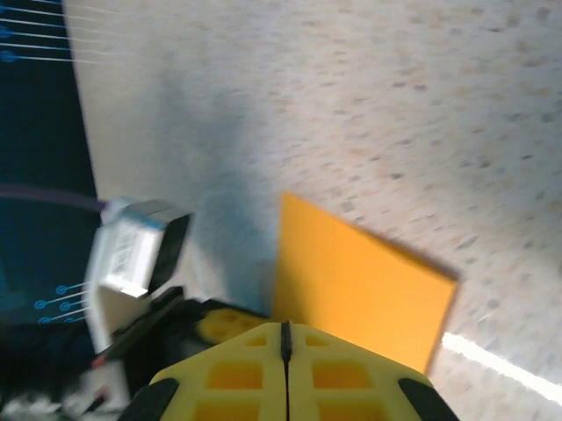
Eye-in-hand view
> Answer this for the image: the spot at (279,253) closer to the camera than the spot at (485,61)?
no
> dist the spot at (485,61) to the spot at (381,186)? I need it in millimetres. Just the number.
53
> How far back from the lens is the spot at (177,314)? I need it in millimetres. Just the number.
198
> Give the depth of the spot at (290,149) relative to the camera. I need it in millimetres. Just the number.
173
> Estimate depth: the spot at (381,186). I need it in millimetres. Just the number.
134
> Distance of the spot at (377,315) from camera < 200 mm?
yes
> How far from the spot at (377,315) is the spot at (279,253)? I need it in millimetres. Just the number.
69
